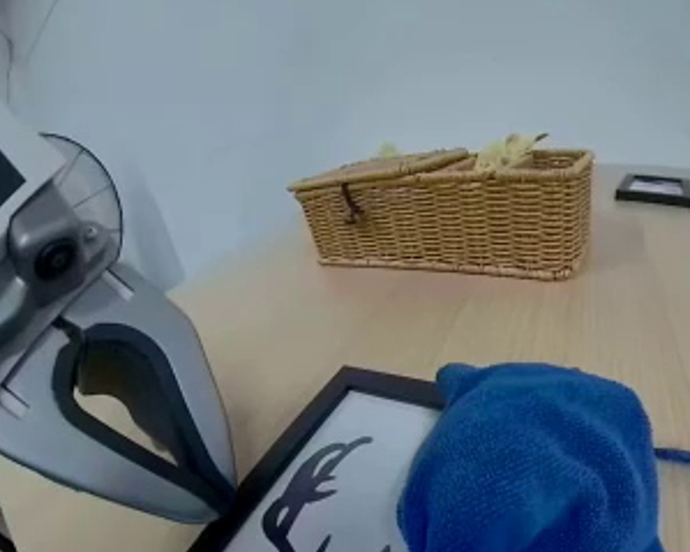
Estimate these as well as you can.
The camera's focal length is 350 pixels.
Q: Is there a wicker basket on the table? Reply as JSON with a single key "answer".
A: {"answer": "yes"}
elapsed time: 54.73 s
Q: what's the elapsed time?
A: The elapsed time is 54.73 s.
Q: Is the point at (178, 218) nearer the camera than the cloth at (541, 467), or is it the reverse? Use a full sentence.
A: Of the point at (178, 218) and the cloth at (541, 467), the camera is closer to the cloth at (541, 467).
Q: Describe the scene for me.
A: A light wood table against a pale wall holds a wicker basket with its lid partly open and some pale yellow material showing. In the foreground a blue fabric item rests over a black-framed picture with a dark design, and a grey gripper is at the left. Another small dark frame lies at the far right.
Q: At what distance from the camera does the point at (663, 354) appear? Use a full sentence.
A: The point at (663, 354) sits 14.6 centimetres from the camera.
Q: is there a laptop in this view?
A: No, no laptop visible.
